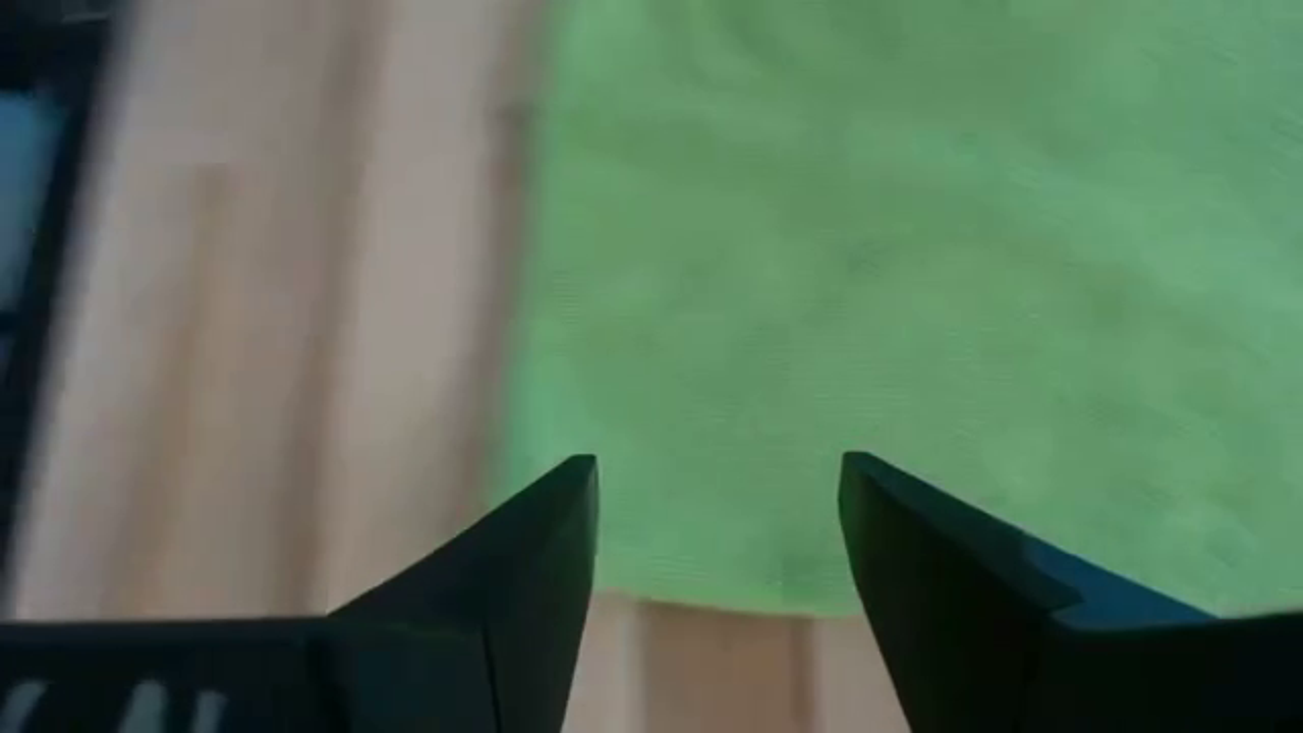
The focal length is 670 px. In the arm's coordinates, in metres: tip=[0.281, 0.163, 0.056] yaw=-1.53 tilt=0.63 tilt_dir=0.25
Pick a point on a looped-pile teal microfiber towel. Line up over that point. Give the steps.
Looped-pile teal microfiber towel: at (917, 237)
Spot straight below the gripper: (736, 503)
Error right in the image ≈ 0.051 m
Error up in the image ≈ 0.071 m
Image right, in the arm's axes = (cos(yaw), sin(yaw)) = (cos(-1.53), sin(-1.53)) = (0.041, -0.999)
Image up, in the arm's axes = (-sin(yaw), cos(yaw)) = (0.999, 0.041)
Move = error right × image right + error up × image up = 0.051 × (0.041, -0.999) + 0.071 × (0.999, 0.041) = (0.073, -0.048) m
Goal = tip + move = (0.281, 0.163) + (0.073, -0.048) = (0.354, 0.115) m
Distance to move = √(0.073² + (-0.048)²) = 0.087 m
Lined up to begin with (within 0.02 m)? 0.087 ≥ 0.02, so no
